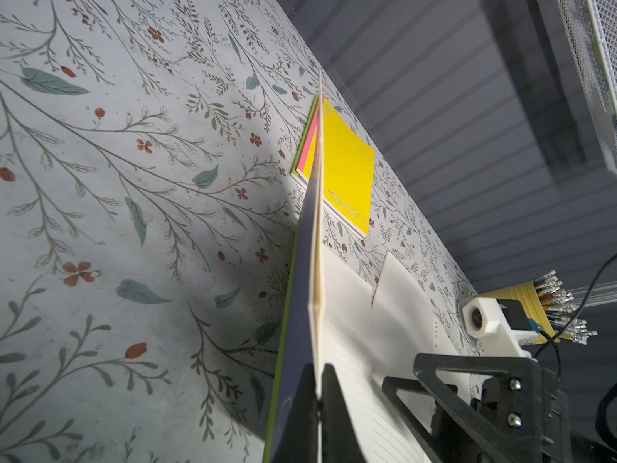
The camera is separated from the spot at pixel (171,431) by 16.1 cm.
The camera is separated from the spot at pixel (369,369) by 29.7 cm.
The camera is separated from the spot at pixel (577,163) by 53.7 cm.
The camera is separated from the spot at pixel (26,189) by 15.5 cm.
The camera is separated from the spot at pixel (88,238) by 16.7 cm.
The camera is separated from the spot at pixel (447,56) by 50.1 cm.
